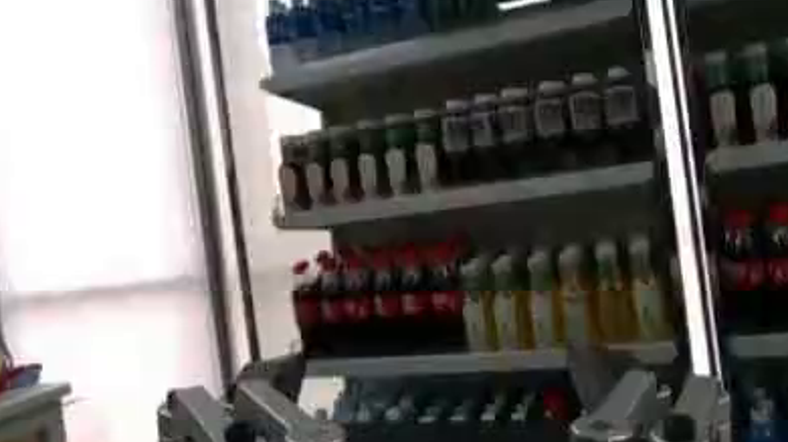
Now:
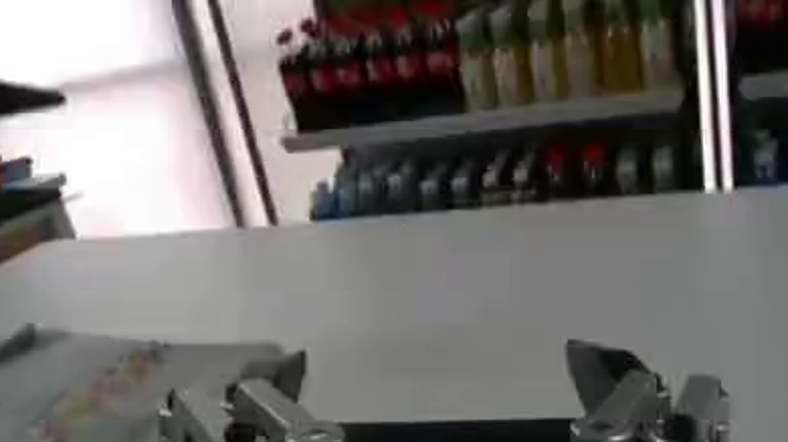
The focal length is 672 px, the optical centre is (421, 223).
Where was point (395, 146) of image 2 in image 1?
[396, 379]
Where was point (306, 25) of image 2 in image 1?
[322, 257]
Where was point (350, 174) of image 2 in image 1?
[350, 404]
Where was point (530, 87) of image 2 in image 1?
[529, 331]
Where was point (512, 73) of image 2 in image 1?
[512, 317]
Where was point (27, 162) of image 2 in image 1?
[37, 368]
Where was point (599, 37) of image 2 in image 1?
[594, 289]
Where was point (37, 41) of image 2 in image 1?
[72, 250]
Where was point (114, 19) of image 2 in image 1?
[147, 236]
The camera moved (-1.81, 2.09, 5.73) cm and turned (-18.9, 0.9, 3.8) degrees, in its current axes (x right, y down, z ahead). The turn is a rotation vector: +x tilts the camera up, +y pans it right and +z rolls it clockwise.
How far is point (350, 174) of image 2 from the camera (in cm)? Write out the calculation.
In image 1: (350, 404)
Lens distortion: small
Corrected for the turn = (350, 404) rotated by (18.9, -0.9, -3.8) degrees = (346, 183)
Disparity in y = 183 - 174 = 9 px, too small to triangulate
Depth by eye ~ 176.9 cm
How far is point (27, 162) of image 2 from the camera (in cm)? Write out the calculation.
In image 1: (37, 368)
Lens distortion: small
Corrected for the turn = (37, 368) rotated by (18.9, -0.9, -3.8) degrees = (34, 169)
Disparity in x = 34 - 27 = 7 px, too small to triangulate
Depth by eye ~ 148.1 cm
